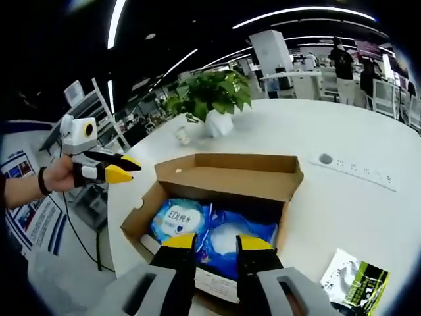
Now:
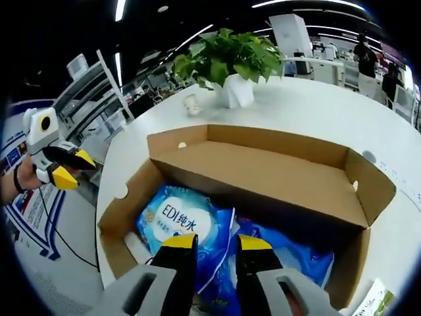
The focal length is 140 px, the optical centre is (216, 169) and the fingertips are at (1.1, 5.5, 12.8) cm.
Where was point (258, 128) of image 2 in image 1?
[231, 153]
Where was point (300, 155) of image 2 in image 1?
[262, 168]
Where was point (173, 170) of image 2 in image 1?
[174, 187]
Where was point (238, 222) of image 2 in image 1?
[216, 212]
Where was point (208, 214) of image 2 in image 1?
[198, 212]
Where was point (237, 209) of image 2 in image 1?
[215, 204]
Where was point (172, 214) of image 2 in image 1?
[175, 216]
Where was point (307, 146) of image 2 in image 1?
[267, 161]
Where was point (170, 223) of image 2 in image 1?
[174, 221]
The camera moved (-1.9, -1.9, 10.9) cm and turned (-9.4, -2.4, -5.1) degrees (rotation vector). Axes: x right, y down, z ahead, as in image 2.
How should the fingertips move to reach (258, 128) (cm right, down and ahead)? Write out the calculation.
Match in image 1: (231, 153)
Lens distortion: too large to triangulate
Depth ≈ 24.2 cm
Right of the camera ≈ 7.8 cm
Down from the camera ≈ -7.6 cm
Offset = (right, down, depth) - fingertips = (7.8, -7.6, 24.2) - (1.1, 5.5, 12.8) = (6.7, -13.1, 11.4) cm
If I closed now, would that point be between the fingertips? no
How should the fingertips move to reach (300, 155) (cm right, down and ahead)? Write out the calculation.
Match in image 1: (262, 168)
Lens distortion: too large to triangulate
Depth ≈ 20.7 cm
Right of the camera ≈ 14.4 cm
Down from the camera ≈ -2.5 cm
Offset = (right, down, depth) - fingertips = (14.4, -2.5, 20.7) - (1.1, 5.5, 12.8) = (13.3, -8.0, 7.9) cm
If I closed now, would that point be between the fingertips? no
